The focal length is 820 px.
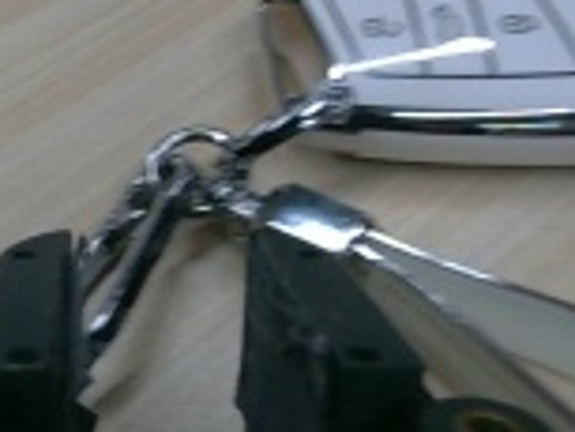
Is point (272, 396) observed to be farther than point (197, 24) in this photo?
No

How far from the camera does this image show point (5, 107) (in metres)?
0.15

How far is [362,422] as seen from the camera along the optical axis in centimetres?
7.4

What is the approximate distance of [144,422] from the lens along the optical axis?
0.395ft

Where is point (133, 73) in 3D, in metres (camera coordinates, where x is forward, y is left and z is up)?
(0.158, 0.030, 0.028)

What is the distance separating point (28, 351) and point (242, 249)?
67 millimetres

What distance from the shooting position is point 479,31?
0.469 feet

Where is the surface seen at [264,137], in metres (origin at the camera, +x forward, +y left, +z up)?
(0.135, 0.004, 0.013)

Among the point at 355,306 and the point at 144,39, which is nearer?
the point at 355,306

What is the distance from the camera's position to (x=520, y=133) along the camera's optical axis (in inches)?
5.46

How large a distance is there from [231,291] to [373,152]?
0.03 metres

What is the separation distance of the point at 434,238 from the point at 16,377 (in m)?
0.09

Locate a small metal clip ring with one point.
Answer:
[170,178]

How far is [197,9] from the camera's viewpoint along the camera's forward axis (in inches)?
6.64

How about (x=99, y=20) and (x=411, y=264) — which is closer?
(x=411, y=264)

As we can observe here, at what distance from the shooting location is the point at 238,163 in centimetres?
13.0

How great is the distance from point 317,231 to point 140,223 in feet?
0.10

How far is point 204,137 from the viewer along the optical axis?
138 millimetres
